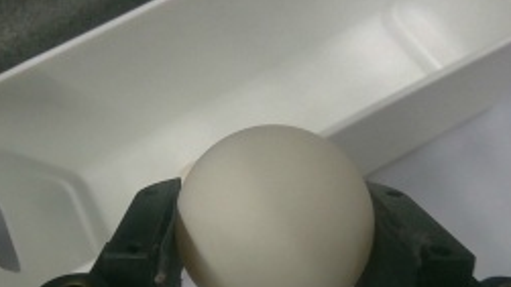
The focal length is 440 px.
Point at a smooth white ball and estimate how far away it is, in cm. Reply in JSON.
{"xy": [275, 222], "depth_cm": 8.1}
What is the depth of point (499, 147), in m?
0.248
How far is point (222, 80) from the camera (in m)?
0.263
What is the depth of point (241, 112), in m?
0.275
